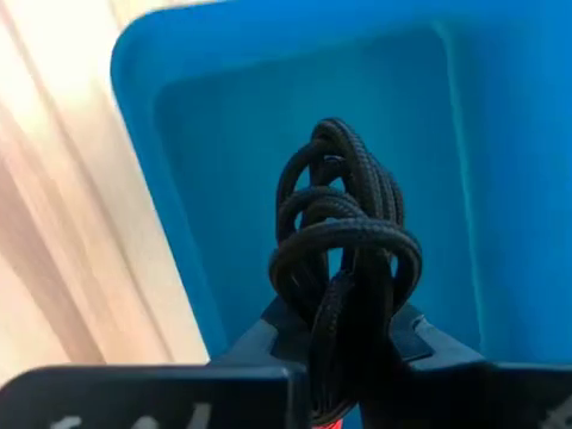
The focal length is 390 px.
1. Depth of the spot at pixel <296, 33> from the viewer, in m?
0.184
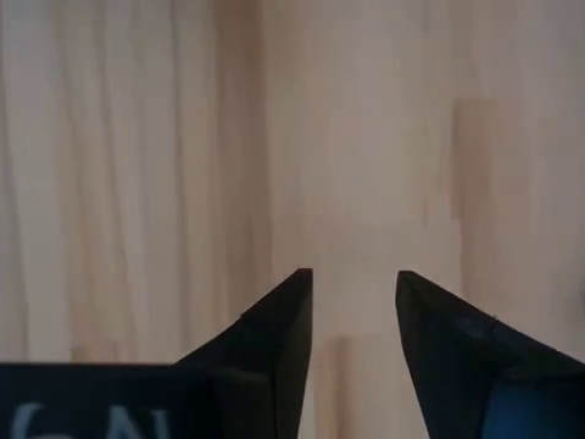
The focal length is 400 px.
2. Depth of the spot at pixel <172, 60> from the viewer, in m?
0.232
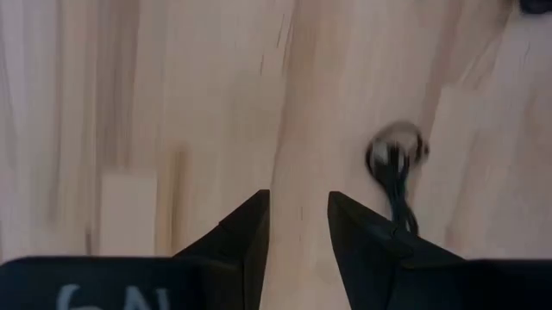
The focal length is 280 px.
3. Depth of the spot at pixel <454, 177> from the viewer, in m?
0.273
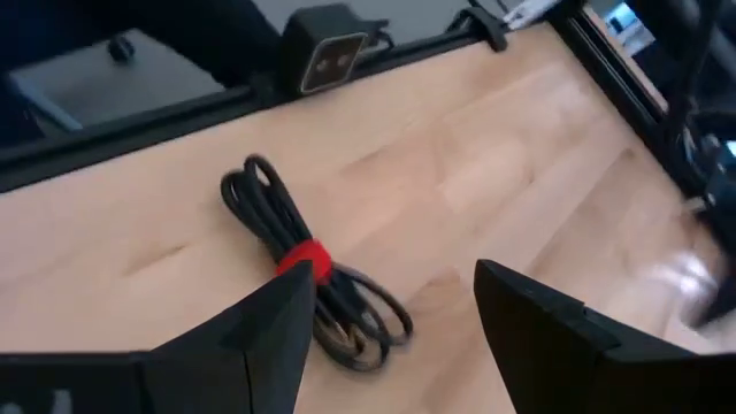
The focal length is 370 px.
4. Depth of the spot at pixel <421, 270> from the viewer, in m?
0.237
